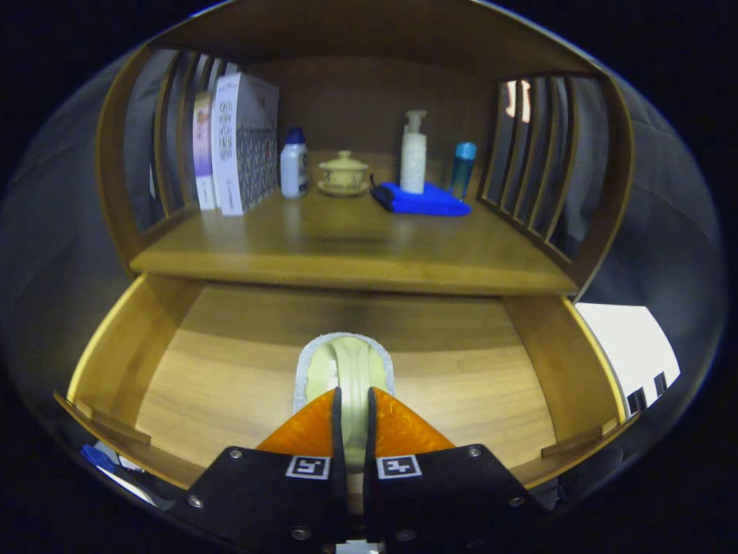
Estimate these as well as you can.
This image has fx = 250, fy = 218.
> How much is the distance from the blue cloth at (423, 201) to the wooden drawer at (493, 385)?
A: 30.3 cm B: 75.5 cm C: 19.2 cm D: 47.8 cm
A: 30.3 cm
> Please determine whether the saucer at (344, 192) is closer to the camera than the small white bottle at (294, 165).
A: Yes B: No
B: No
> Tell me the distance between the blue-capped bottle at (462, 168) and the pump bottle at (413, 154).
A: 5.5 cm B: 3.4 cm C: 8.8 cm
C: 8.8 cm
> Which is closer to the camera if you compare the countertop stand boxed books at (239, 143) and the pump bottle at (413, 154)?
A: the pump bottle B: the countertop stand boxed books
B: the countertop stand boxed books
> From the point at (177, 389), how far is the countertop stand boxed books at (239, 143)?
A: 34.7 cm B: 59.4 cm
A: 34.7 cm
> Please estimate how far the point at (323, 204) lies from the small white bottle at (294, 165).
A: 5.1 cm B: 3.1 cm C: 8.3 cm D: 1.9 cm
C: 8.3 cm
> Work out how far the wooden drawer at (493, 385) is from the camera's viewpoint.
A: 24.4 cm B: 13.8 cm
A: 24.4 cm
